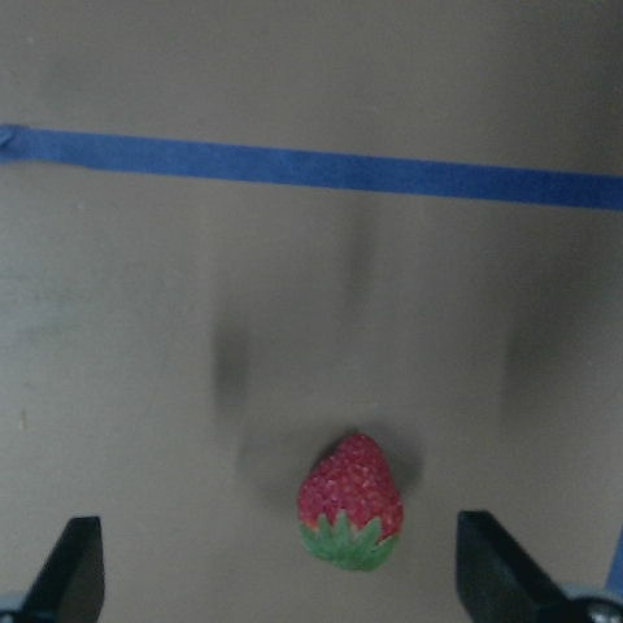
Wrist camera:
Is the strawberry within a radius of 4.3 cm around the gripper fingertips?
yes
